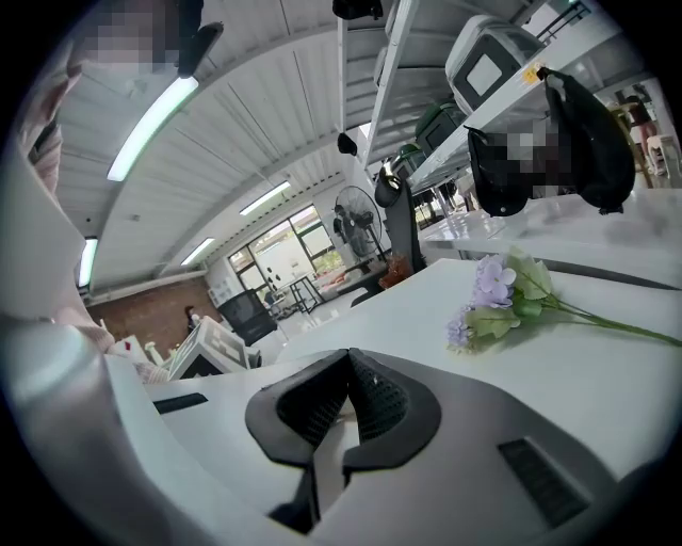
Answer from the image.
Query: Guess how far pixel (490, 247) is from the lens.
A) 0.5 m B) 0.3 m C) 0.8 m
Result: A)
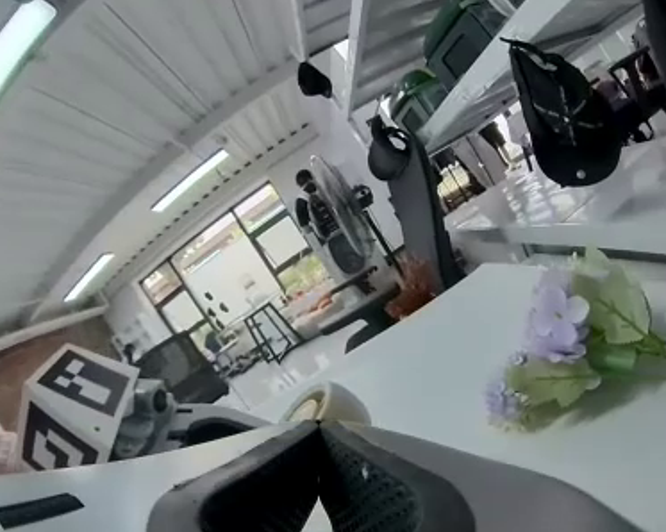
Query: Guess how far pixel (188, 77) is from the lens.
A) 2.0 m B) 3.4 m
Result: A)
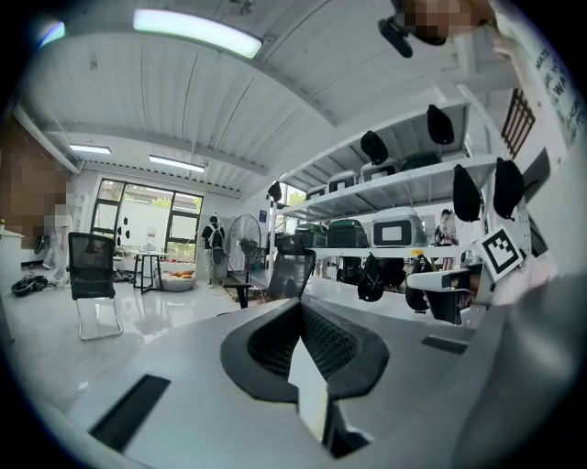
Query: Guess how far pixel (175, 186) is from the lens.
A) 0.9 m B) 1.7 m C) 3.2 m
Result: C)
